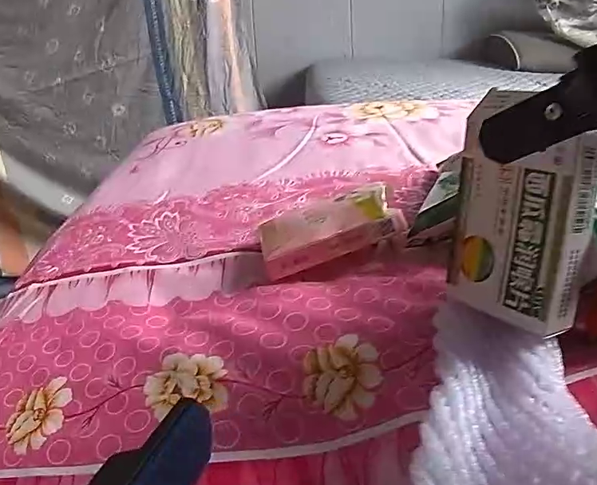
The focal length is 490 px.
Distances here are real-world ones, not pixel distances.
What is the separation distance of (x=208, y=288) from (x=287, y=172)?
20.4cm

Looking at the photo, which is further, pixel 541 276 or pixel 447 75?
pixel 447 75

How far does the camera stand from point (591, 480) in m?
0.13

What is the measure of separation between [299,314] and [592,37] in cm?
203.8

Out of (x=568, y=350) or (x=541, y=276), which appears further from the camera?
(x=568, y=350)

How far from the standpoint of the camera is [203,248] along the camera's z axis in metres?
0.38

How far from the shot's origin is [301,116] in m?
0.68

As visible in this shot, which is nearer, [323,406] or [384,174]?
[323,406]

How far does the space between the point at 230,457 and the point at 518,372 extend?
0.432 ft

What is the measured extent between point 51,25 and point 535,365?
5.349ft

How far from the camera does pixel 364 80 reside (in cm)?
151.6

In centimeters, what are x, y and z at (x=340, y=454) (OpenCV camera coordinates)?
(1.5, 9.1, 19.7)

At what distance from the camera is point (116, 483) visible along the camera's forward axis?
0.08 metres

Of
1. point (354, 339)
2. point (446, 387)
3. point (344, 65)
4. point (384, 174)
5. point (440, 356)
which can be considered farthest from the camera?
point (344, 65)

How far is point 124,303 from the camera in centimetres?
32.4

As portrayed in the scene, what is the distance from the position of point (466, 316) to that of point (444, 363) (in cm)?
4.1

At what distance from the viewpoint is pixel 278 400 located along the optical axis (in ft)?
0.75

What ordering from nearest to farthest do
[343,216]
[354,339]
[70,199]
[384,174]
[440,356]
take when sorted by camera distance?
[440,356] < [354,339] < [343,216] < [384,174] < [70,199]

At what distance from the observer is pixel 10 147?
1463mm

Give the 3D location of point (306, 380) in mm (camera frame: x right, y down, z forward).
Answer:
(2, 68, 239)

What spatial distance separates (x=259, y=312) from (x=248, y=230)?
0.384 feet

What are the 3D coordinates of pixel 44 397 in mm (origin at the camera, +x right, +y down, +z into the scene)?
(-151, 84, 246)

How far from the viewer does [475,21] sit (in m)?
1.91
